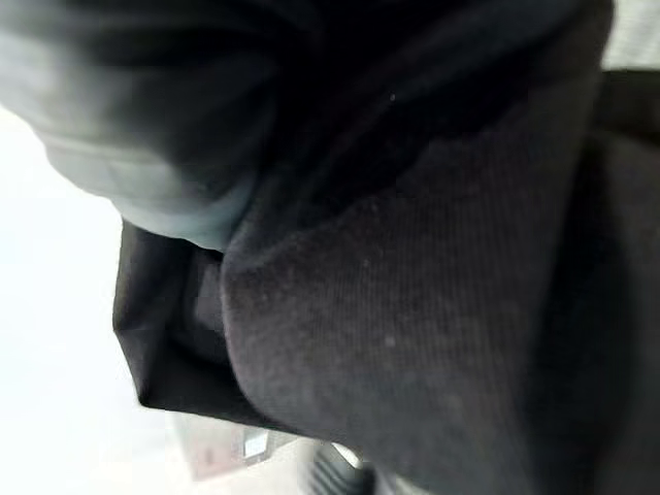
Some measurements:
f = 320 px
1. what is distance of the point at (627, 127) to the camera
about 0.047 meters
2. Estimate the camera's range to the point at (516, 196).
about 0.049 meters
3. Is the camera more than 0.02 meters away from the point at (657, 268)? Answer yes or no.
yes
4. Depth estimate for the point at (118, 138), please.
about 0.048 meters
